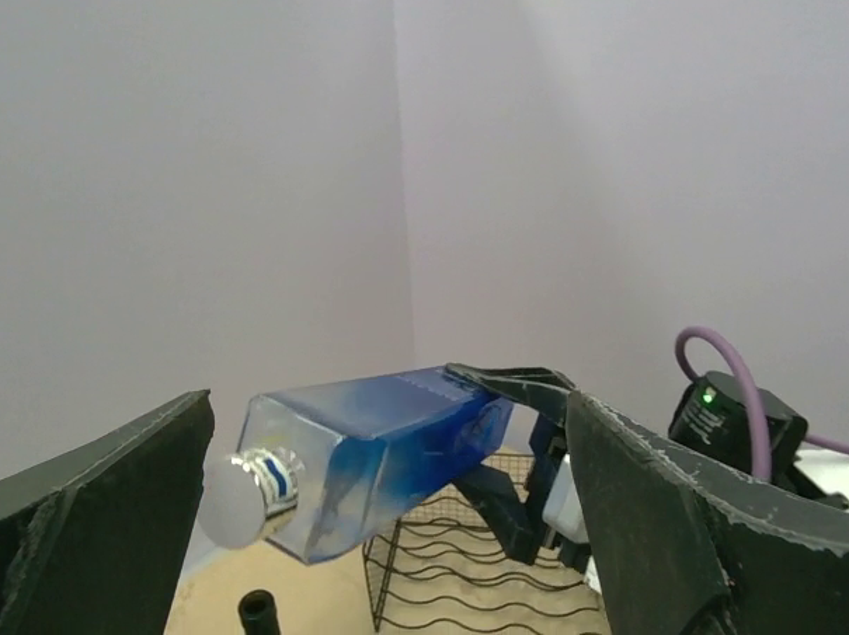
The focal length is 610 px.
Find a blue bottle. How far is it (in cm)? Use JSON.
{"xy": [355, 446], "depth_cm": 25.7}
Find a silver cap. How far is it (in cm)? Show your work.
Pixel: (251, 491)
Edge pixels: (247, 450), (247, 545)
Size in the image = 545 - 450 = 95 px
True size ≈ 3.4 cm
Depth = focal length · true size / size in the image = 610 · 3.4 / 95 = 21.8 cm
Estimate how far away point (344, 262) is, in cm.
100.7
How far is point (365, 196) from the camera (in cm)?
101.0
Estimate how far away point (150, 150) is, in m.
0.682
